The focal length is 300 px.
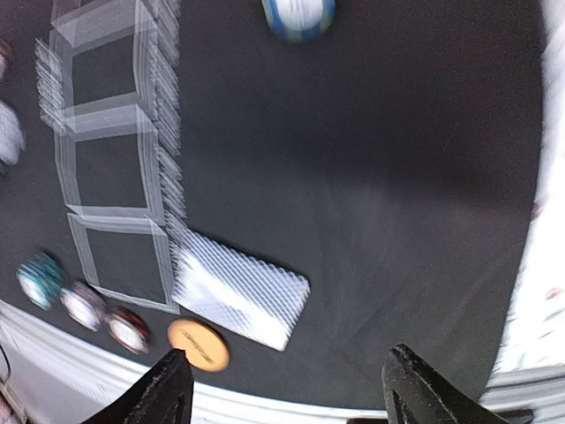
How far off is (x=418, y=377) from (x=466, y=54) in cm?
16.8

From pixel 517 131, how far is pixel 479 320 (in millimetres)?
131

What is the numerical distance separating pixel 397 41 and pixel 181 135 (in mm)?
148

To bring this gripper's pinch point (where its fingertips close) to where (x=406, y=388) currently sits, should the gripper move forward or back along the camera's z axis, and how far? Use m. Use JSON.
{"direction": "back", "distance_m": 0.018}

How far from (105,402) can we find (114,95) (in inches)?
16.13

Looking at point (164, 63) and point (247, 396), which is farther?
point (247, 396)

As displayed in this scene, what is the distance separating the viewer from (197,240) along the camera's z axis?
206mm

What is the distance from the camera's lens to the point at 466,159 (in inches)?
6.02

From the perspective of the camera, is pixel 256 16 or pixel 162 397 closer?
pixel 162 397

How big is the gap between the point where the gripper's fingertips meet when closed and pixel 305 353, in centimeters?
13.1

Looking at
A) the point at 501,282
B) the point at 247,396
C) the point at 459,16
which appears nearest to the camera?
the point at 459,16

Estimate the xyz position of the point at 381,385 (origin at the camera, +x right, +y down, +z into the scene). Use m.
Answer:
(0.078, 0.140, 0.205)

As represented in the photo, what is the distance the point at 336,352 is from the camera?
0.205 m

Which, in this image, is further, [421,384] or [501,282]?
[501,282]

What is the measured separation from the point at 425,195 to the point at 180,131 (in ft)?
0.527

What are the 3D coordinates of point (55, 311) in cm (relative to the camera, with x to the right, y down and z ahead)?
(-28.6, 12.6, 28.6)

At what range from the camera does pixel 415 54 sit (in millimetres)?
145

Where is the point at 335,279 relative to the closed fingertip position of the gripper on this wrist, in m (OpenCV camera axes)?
(0.032, -0.008, 0.097)

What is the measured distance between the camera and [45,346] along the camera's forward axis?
0.330 m

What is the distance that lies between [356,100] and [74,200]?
0.811ft

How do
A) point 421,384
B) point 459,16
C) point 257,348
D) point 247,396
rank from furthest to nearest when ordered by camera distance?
point 247,396 > point 257,348 > point 459,16 > point 421,384

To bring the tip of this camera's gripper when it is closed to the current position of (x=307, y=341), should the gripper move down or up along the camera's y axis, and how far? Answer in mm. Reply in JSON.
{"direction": "down", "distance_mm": 44}

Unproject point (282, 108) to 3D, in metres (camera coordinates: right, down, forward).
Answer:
(-0.001, -0.060, 0.170)

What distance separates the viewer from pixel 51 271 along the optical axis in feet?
0.799

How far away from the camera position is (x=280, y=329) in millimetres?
209

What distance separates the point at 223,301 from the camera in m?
0.214

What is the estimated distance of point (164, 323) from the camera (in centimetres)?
23.7
